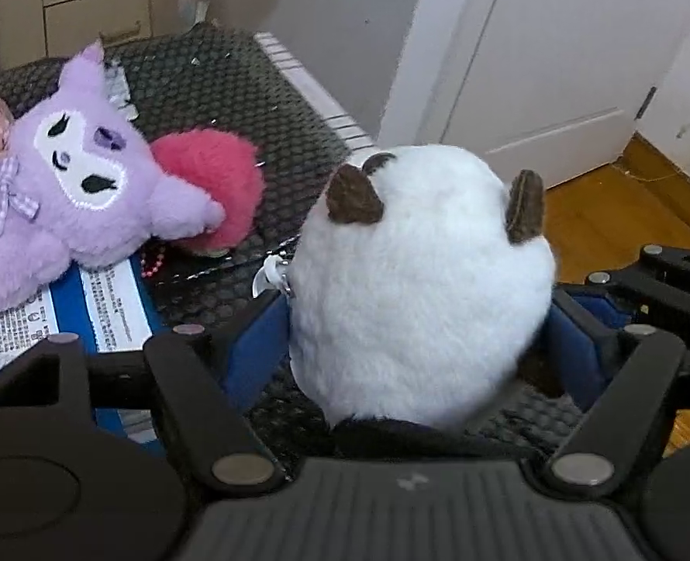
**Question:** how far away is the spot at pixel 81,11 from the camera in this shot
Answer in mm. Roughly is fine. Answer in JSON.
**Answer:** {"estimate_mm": 1010}

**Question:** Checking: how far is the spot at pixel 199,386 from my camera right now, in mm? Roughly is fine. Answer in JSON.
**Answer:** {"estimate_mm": 86}

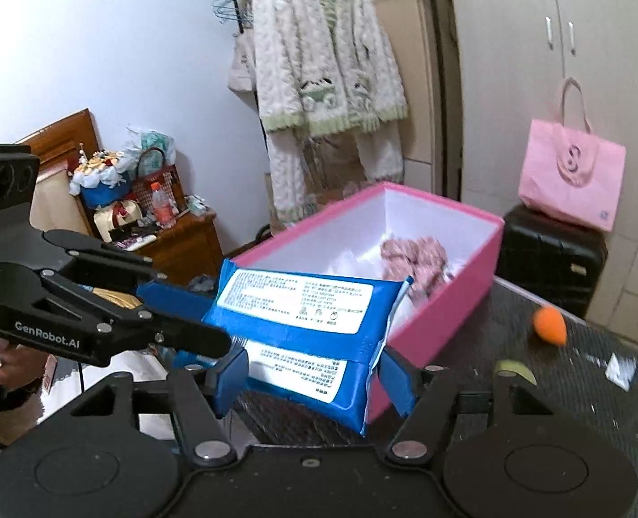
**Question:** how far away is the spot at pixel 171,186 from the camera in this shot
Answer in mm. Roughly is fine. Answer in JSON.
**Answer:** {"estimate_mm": 1211}

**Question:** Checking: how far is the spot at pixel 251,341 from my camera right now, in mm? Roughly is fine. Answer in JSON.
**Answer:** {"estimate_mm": 174}

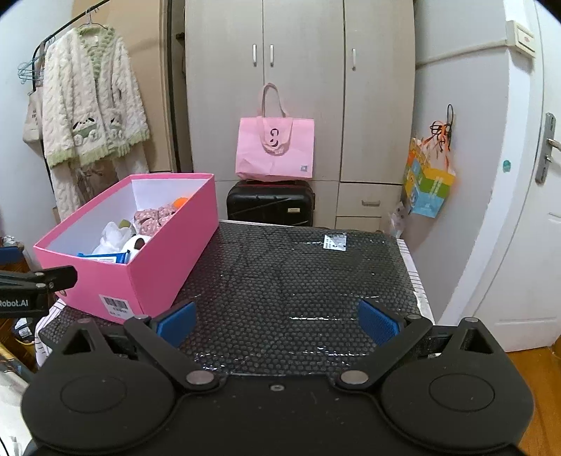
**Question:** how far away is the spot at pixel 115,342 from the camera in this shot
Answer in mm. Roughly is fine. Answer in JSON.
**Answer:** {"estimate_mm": 73}

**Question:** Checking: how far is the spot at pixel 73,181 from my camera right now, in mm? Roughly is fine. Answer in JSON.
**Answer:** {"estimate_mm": 844}

